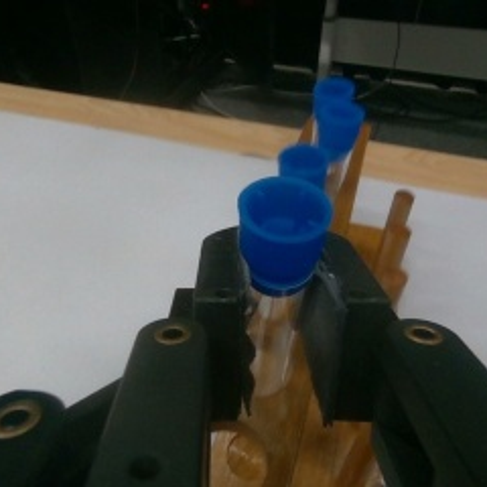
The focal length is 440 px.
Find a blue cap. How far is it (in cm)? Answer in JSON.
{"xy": [285, 207], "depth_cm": 7.8}
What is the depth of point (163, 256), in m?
0.294
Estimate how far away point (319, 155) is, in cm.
14.3
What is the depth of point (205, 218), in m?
0.322
